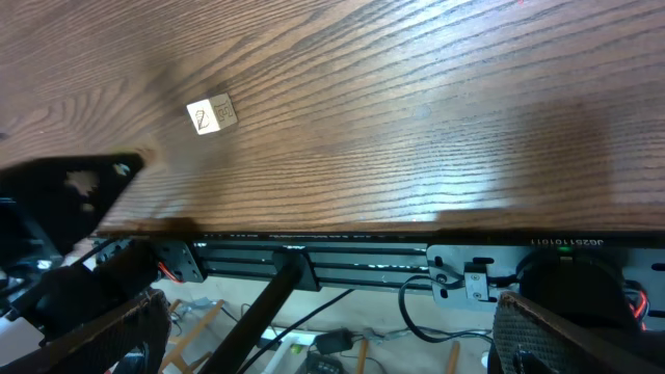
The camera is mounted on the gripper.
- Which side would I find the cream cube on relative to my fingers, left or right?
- Left
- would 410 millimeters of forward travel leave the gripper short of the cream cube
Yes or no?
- No
